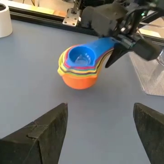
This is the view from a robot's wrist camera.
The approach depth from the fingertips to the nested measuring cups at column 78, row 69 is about 164 mm.
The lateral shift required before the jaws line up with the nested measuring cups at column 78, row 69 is 28 mm left.
